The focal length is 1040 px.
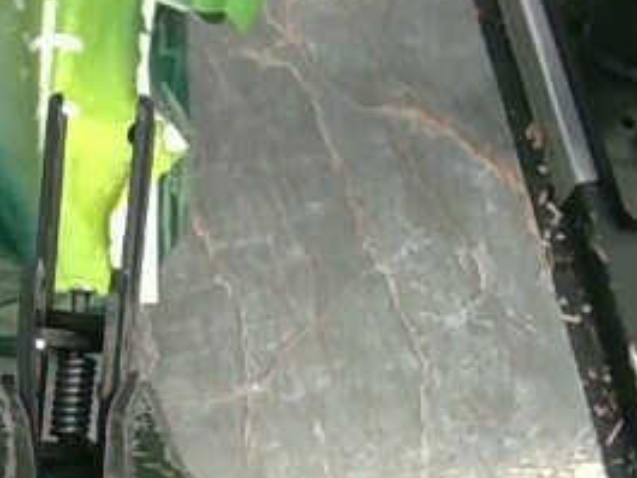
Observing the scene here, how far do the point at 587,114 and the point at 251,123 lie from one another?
154 mm

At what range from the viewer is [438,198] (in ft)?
1.601

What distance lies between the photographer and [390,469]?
42.8cm

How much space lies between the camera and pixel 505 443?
443 millimetres

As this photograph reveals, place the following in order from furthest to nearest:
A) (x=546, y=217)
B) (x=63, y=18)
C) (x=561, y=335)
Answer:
(x=546, y=217)
(x=561, y=335)
(x=63, y=18)

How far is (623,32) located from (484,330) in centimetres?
15.2

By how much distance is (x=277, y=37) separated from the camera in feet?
1.679

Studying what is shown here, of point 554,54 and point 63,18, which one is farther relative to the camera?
point 554,54

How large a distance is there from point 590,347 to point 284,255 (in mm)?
135

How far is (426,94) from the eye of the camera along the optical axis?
1.681 ft

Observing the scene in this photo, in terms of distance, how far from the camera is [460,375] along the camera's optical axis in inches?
17.81

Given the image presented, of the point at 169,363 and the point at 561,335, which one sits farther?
the point at 561,335

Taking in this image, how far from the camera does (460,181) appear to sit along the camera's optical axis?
49.5 cm

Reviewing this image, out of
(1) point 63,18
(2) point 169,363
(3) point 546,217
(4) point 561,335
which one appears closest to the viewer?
(1) point 63,18

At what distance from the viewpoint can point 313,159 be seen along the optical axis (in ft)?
1.592

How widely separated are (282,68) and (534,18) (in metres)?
0.127

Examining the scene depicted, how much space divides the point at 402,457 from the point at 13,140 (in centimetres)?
21.7

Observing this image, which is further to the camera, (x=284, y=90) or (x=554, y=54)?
(x=554, y=54)

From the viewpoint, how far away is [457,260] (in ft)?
1.563

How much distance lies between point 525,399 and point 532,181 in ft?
0.367

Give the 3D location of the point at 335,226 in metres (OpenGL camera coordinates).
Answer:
(0.005, 0.005, -0.472)

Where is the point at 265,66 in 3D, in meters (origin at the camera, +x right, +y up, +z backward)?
(-0.027, 0.082, -0.503)

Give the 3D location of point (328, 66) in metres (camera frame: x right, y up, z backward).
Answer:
(0.002, 0.082, -0.510)
